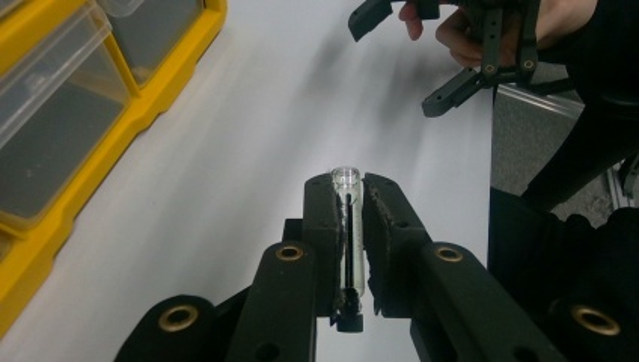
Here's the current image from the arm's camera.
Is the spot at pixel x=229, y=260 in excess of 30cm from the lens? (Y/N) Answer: N
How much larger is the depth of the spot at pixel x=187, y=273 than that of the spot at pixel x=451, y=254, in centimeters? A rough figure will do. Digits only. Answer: 15
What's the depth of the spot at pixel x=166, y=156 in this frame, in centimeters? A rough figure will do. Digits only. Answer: 26
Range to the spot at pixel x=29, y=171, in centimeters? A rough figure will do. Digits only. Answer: 18
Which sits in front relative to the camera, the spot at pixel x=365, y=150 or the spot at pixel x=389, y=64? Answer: spot at pixel x=365, y=150
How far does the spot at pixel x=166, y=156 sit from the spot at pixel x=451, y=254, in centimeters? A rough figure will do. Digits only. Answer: 25
